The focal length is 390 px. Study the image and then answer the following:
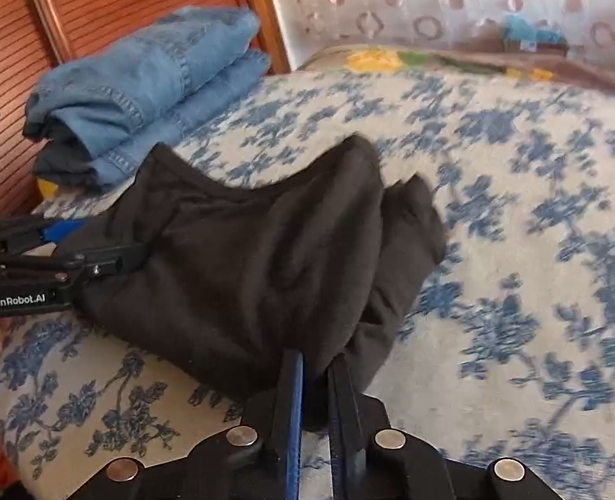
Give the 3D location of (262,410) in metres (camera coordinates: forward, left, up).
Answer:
(0.087, 0.011, -0.038)

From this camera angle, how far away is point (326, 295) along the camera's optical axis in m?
0.14

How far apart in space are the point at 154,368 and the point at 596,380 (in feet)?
0.68

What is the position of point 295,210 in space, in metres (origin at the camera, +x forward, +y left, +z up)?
(0.175, 0.006, 0.018)

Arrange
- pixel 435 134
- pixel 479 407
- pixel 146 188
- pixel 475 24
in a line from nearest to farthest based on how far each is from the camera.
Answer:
1. pixel 479 407
2. pixel 146 188
3. pixel 435 134
4. pixel 475 24

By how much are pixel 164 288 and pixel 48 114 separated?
0.867 feet

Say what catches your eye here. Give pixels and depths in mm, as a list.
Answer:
- black pants (246,259): 168 mm

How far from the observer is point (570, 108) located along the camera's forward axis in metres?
0.28

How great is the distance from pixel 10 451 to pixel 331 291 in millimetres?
211

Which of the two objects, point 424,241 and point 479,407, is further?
point 424,241

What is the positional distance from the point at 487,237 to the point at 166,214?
0.639 feet

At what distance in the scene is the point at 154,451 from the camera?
14.6 cm

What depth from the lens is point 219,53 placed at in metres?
0.38

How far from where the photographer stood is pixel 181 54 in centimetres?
34.4

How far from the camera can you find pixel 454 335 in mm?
158

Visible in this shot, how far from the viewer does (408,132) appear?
0.956 feet

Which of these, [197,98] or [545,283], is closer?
[545,283]

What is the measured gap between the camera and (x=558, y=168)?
221 mm
